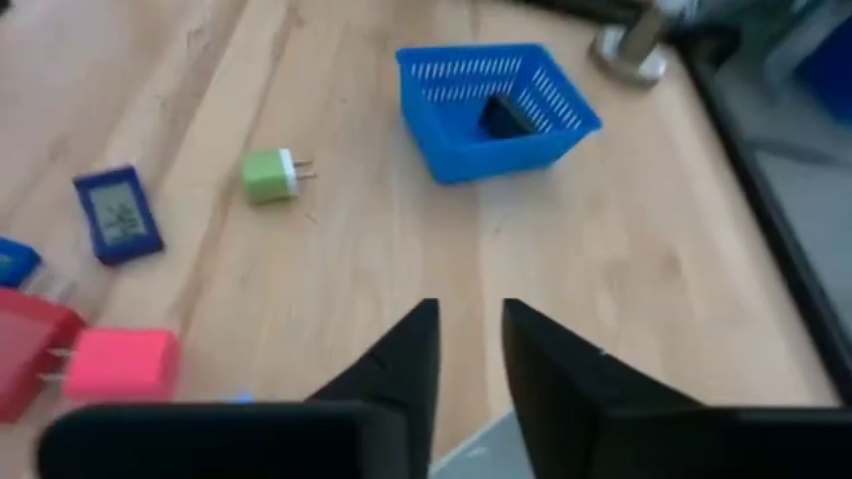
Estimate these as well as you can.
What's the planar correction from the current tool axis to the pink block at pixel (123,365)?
The alignment correction needed for the pink block at pixel (123,365) in the gripper frame is 15.9 cm left and 7.3 cm down.
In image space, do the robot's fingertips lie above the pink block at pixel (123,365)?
Yes.
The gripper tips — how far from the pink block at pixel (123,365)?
About 19.0 cm from the pink block at pixel (123,365).
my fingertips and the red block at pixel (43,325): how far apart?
I'd put it at 22.8 cm.
